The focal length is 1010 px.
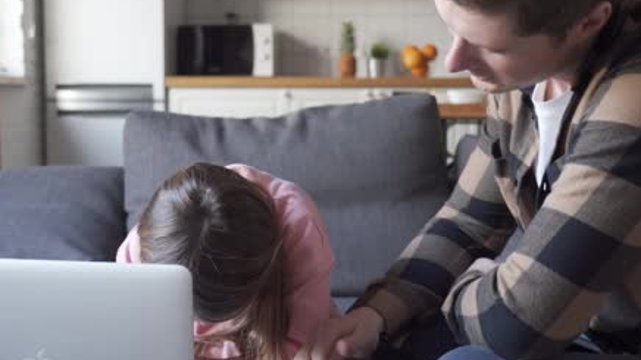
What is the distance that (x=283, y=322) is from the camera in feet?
4.69

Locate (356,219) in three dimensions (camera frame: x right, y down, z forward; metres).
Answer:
(0.07, 0.08, 2.07)

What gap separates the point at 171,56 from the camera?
17.3ft

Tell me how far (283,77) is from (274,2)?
0.62 m

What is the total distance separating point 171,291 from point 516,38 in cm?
43

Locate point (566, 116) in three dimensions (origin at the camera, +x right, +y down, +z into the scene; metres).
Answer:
(0.27, -0.07, 1.12)

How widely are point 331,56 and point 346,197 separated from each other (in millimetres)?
3626

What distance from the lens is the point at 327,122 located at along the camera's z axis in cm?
213

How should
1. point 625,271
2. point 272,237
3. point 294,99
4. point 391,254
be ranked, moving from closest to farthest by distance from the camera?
point 625,271 → point 272,237 → point 391,254 → point 294,99

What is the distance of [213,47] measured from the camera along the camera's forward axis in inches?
208

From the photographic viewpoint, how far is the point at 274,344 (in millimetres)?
1378

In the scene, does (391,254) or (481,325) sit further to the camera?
(391,254)

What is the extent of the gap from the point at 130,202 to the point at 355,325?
37.7 inches

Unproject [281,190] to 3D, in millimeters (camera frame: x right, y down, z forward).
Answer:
(-63, 17, 1628)

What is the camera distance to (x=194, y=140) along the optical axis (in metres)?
2.12

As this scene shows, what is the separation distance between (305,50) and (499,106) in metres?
4.37

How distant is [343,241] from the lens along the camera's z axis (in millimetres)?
2062

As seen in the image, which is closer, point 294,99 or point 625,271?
point 625,271

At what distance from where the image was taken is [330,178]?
208 centimetres

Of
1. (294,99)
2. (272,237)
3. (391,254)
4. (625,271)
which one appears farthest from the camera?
(294,99)

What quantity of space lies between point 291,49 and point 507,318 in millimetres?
4713

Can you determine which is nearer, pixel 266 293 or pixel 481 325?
pixel 481 325

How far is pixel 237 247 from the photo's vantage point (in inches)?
50.4
